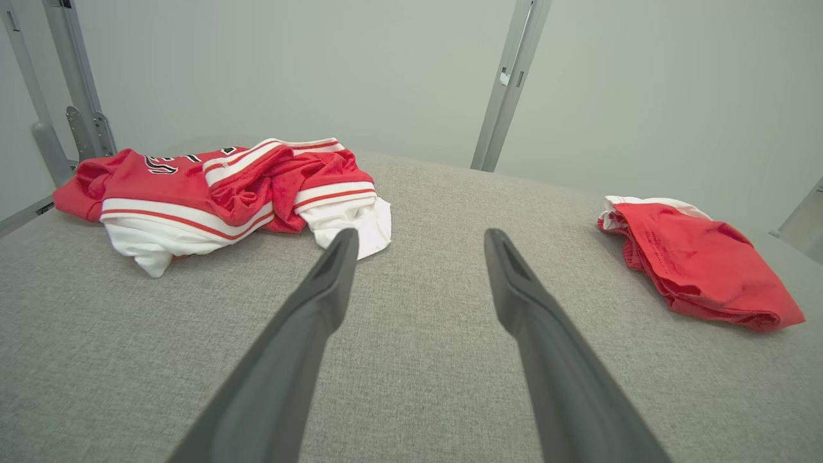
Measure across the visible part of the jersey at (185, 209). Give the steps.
Real size: about 26.1 cm
Opposite edges: (80, 217), (379, 195)
Size in the image = sqrt((379 - 80)^2 + (217 - 195)^2) = 300 px
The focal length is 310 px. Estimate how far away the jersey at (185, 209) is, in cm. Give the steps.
Depth = focal length * real size / size in the image = 310 * 26.1 / 300 = 27.0 cm
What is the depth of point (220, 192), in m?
0.238
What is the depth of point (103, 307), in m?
0.200
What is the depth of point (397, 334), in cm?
22.0
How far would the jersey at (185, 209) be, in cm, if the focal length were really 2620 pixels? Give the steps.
Depth = focal length * real size / size in the image = 2620 * 26.1 / 300 = 227.9 cm
